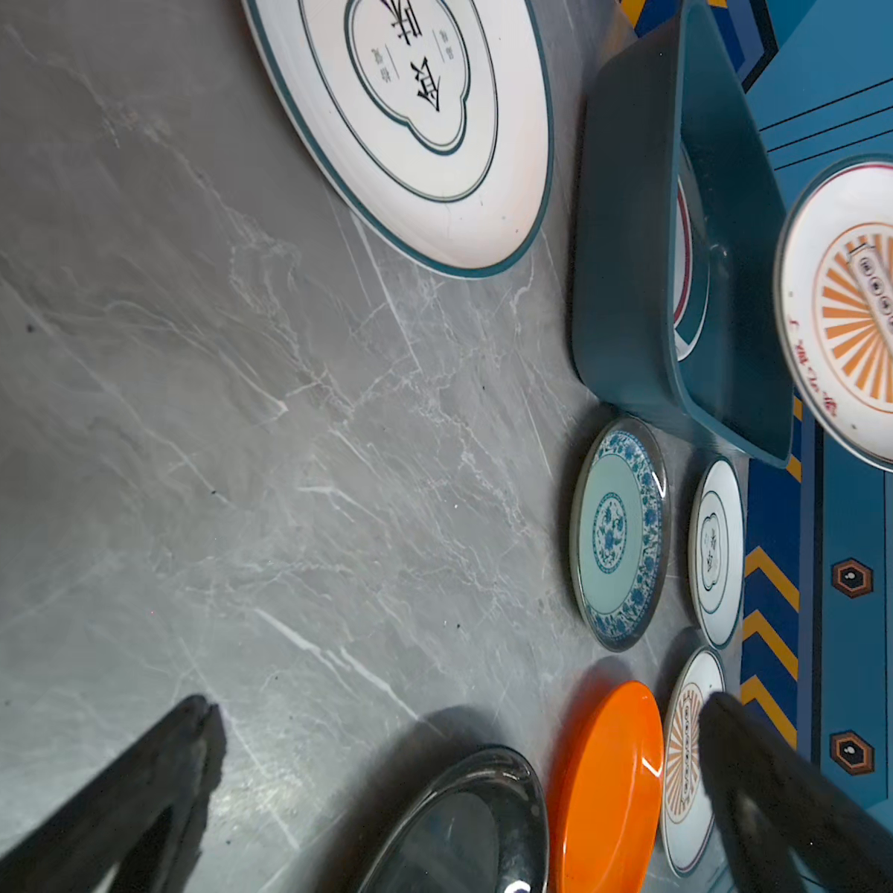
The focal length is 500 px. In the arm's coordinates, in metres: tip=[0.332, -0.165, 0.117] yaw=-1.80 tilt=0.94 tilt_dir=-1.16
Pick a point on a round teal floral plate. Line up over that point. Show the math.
Round teal floral plate: at (618, 507)
Going straight down, the gripper lands at: (217, 615)
Gap right in the image ≈ 0.292 m
Gap up in the image ≈ 0.014 m
Image right, in the arm's axes = (cos(yaw), sin(yaw)) = (cos(-1.80), sin(-1.80)) = (-0.227, -0.974)
Image up, in the arm's axes = (-sin(yaw), cos(yaw)) = (0.974, -0.227)
Move = gap right × image right + gap up × image up = 0.292 × (-0.227, -0.974) + 0.014 × (0.974, -0.227) = (-0.053, -0.288) m
New position = tip + move = (0.332, -0.165) + (-0.053, -0.288) = (0.279, -0.453) m
Length of the move = √((-0.053)² + (-0.288)²) = 0.293 m
Lined up to begin with (within 0.02 m)? 0.293 ≥ 0.02, so no
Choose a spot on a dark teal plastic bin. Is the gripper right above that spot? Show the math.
Dark teal plastic bin: at (667, 94)
Going straight down, the gripper lands at: (217, 615)
Gap right in the image ≈ 0.210 m
Gap up in the image ≈ 0.237 m
Image right, in the arm's axes = (cos(yaw), sin(yaw)) = (cos(-1.80), sin(-1.80)) = (-0.227, -0.974)
Image up, in the arm's axes = (-sin(yaw), cos(yaw)) = (0.974, -0.227)
Move = gap right × image right + gap up × image up = 0.210 × (-0.227, -0.974) + 0.237 × (0.974, -0.227) = (0.183, -0.258) m
New position = tip + move = (0.332, -0.165) + (0.183, -0.258) = (0.515, -0.423) m
Length of the move = √(0.183² + (-0.258)²) = 0.316 m
Lined up (within 0.02 m)? 0.316 ≥ 0.02, so no
